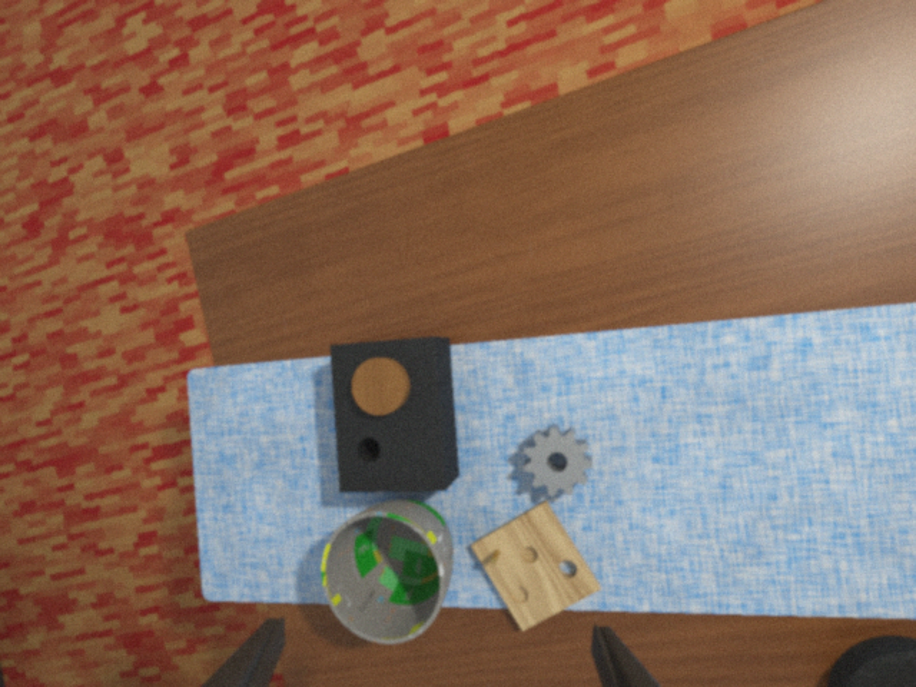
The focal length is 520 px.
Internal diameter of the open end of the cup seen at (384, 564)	0.09 m
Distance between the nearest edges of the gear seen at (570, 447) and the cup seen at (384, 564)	0.07 m
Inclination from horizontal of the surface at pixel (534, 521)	0°
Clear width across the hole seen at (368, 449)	0.02 m
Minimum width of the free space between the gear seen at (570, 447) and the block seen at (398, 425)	0.05 m
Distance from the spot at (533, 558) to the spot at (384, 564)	0.12 m
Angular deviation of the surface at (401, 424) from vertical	90°
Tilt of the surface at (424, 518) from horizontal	84°
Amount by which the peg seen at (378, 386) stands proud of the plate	0.01 m
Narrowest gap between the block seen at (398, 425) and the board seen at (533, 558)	0.05 m
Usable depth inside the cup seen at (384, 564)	0.07 m
